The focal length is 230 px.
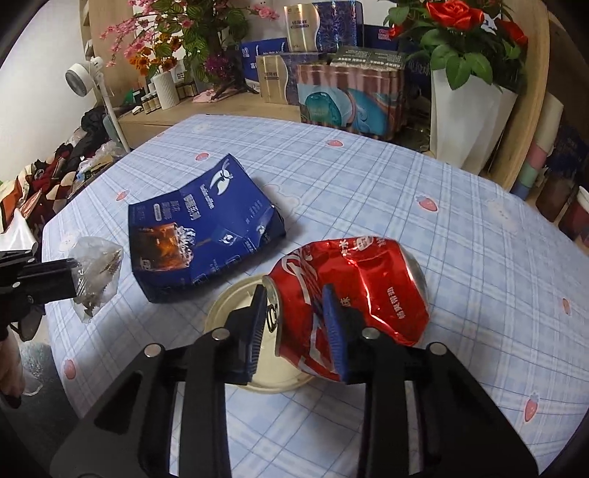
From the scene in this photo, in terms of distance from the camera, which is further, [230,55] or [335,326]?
[230,55]

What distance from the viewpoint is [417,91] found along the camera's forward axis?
433mm

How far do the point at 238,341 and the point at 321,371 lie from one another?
0.171 ft

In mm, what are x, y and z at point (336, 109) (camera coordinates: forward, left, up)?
(371, -79, 243)

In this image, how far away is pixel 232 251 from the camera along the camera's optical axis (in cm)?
19.0

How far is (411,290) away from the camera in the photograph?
0.394 ft

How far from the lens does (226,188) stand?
0.228 meters

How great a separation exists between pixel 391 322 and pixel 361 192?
0.177m

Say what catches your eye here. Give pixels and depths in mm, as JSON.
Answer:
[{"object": "cream lid", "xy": [270, 371], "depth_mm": 136}, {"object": "crushed red can", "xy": [353, 290], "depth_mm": 130}]

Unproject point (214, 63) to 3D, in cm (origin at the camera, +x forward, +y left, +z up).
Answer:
(67.0, 32.5, 70.4)

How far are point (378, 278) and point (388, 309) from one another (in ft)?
0.064

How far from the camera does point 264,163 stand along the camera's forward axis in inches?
12.35

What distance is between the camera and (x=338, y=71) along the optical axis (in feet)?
1.035

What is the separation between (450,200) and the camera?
24.3cm

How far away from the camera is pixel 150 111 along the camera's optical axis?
91.4 cm

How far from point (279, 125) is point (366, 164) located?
213 mm

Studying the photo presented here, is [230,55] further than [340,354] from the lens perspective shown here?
Yes

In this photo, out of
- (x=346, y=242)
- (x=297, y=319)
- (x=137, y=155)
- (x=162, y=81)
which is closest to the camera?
(x=297, y=319)
